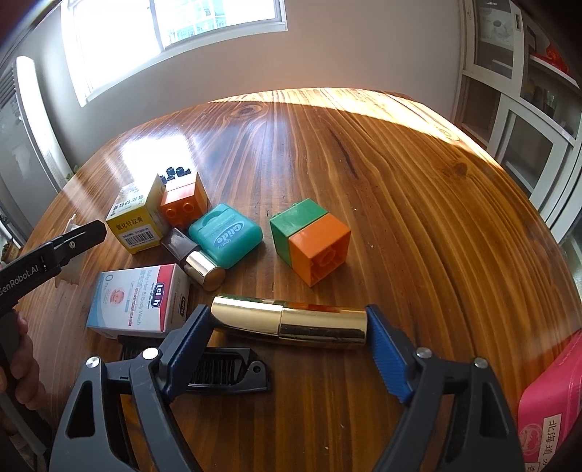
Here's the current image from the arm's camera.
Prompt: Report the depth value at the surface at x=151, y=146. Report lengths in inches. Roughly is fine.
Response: 14

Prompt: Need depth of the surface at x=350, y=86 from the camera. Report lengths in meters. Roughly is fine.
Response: 0.86

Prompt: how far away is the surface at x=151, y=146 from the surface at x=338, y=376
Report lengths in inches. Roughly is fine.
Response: 18

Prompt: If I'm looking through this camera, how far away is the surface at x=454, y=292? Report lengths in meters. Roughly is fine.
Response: 0.12

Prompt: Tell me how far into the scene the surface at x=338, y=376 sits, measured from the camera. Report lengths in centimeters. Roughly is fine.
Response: 10

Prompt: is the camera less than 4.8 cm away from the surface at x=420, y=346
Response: No

